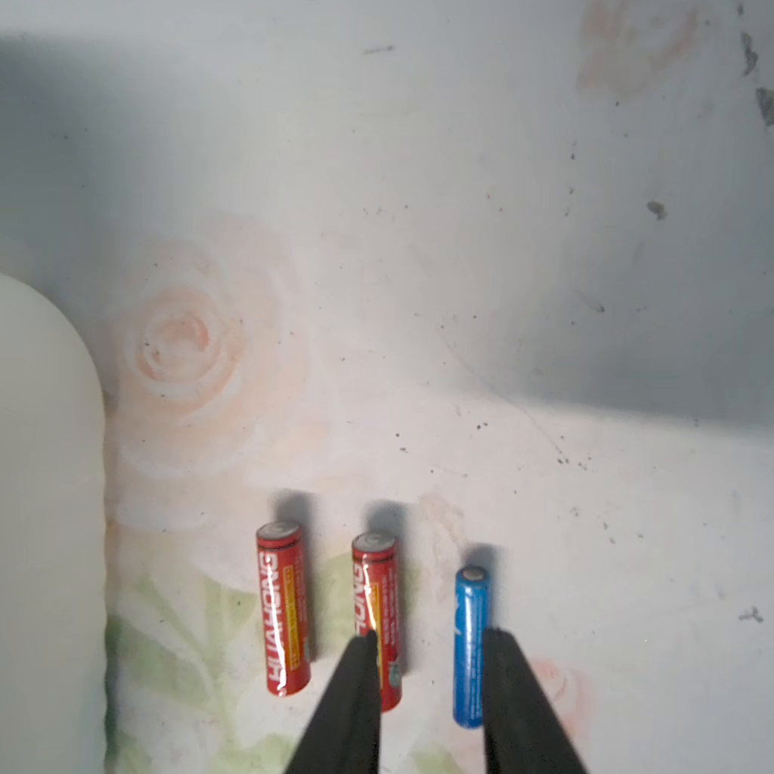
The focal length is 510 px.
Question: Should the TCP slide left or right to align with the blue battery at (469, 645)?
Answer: right

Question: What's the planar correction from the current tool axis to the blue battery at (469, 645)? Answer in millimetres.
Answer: 16mm right and 48mm down

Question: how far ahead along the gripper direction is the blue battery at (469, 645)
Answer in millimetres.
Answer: roughly 35mm

